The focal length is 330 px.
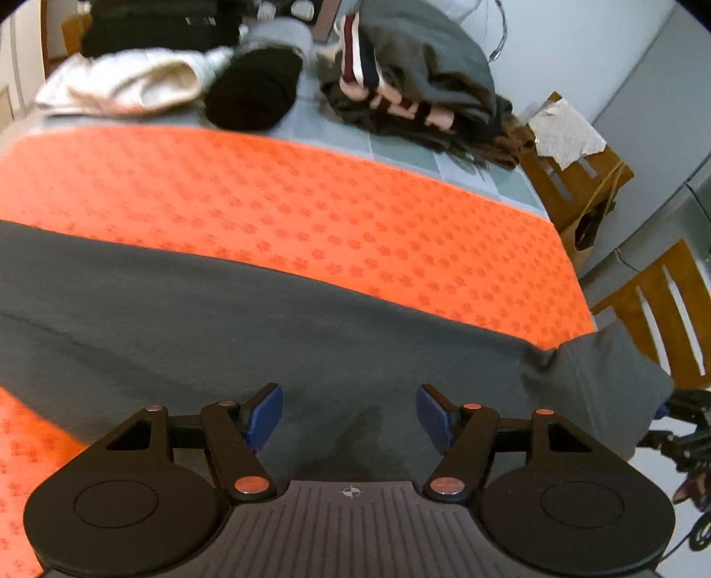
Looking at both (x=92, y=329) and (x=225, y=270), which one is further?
(x=225, y=270)

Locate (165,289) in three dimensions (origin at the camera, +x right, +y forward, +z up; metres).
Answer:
(-0.122, 0.195, 0.013)

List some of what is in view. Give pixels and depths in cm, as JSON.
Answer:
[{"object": "orange mat", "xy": [310, 200], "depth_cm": 29.8}, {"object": "table", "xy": [400, 150], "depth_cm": 39.8}, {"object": "black roll", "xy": [253, 89], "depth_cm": 28.2}, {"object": "dark grey garment", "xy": [266, 320], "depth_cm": 20.8}]

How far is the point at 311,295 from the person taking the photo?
0.226 meters

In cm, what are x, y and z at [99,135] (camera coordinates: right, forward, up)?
(-29.1, 26.3, 20.1)

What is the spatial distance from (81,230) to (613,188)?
3.551 feet

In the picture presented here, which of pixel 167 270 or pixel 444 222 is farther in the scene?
pixel 444 222

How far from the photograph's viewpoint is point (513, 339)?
259mm

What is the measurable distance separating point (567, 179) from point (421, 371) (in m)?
0.967

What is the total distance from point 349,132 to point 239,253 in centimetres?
24.3

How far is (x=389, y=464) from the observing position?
7.08 inches

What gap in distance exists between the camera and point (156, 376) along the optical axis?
0.166m

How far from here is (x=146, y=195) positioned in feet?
0.809

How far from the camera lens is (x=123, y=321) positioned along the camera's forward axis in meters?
0.177

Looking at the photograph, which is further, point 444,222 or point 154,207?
point 444,222

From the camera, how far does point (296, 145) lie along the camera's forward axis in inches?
13.28

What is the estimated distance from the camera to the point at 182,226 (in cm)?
24.3

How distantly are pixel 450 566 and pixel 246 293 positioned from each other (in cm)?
20.0
